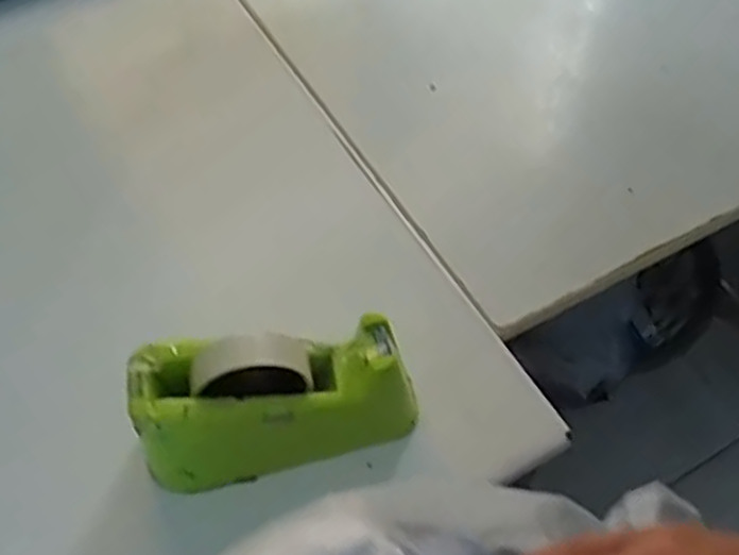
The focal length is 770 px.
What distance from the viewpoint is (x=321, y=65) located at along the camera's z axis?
1.02 meters

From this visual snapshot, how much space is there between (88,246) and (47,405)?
163 millimetres

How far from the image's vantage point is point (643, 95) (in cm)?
80.3

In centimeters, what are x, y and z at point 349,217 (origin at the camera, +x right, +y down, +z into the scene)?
(-1.9, -5.9, 76.3)

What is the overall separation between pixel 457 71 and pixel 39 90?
1.832 feet

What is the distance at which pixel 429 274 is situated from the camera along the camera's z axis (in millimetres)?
708

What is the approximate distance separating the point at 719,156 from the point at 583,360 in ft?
1.25

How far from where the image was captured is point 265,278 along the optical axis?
781 mm

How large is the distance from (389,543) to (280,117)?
0.59m

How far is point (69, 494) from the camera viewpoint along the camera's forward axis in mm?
717

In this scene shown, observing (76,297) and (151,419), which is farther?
(76,297)

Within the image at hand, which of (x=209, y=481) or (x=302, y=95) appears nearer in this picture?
(x=209, y=481)

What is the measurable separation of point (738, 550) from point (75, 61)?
1011mm

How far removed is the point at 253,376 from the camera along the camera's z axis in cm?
53.9

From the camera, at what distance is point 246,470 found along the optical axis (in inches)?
23.16

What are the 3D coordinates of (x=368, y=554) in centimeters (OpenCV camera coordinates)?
(0.0, 11.3, 31.7)

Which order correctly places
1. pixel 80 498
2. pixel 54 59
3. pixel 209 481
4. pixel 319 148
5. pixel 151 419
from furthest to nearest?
pixel 54 59, pixel 319 148, pixel 80 498, pixel 209 481, pixel 151 419

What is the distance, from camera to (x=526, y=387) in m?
0.64

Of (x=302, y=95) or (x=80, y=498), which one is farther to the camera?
(x=302, y=95)

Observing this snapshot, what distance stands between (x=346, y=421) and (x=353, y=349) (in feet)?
0.18

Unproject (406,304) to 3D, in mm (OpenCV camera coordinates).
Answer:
(34, 25, 710)

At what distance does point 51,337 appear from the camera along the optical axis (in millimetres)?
757

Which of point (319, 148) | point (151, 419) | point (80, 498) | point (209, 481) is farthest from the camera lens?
point (319, 148)
